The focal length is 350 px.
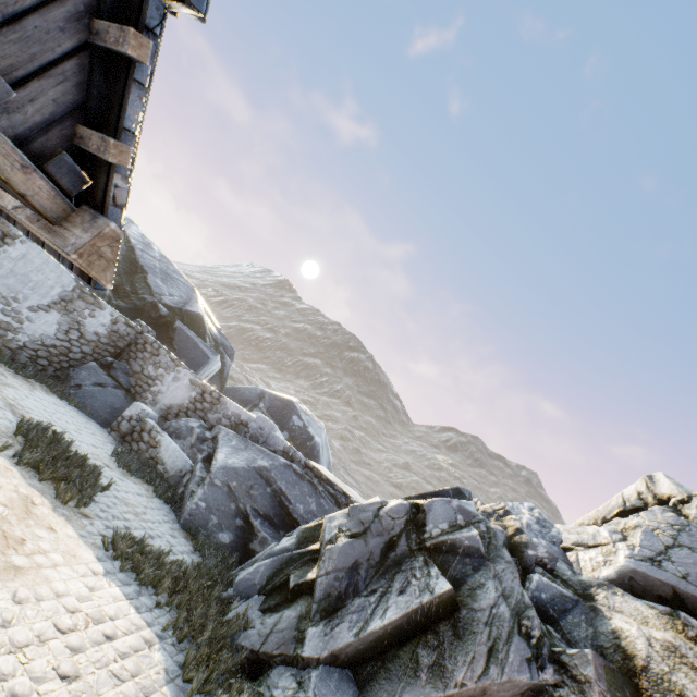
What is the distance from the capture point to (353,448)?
57594 millimetres

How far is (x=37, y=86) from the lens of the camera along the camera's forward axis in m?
1.44

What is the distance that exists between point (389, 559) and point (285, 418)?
15.7 meters

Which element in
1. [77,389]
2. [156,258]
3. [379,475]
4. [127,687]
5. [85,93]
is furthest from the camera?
[379,475]

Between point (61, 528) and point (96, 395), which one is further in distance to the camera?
point (96, 395)

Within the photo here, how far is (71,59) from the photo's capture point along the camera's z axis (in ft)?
4.88

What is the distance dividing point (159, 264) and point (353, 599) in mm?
18257

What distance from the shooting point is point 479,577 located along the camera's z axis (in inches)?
227

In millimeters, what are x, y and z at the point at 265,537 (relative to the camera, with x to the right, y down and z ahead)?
(-2047, 4642, 8562)

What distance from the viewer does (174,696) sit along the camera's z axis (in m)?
3.99

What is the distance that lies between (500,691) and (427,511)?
2656mm

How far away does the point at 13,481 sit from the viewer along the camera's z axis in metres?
5.39

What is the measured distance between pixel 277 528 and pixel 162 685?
5.16 meters

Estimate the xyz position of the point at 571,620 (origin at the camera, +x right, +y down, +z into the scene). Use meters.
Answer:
(3.34, 4.08, 5.23)

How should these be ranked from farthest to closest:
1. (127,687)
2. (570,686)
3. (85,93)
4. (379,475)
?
1. (379,475)
2. (570,686)
3. (127,687)
4. (85,93)

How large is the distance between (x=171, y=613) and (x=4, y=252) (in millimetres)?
9507

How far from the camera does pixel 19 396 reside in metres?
8.41

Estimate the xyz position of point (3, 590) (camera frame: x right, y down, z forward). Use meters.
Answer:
(-3.63, 2.55, 3.67)

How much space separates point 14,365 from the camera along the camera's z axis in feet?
31.8

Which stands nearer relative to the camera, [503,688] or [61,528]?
[503,688]

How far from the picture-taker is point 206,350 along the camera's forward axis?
1608cm

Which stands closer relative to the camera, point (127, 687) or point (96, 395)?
point (127, 687)

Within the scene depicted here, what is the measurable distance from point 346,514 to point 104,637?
13.7 ft
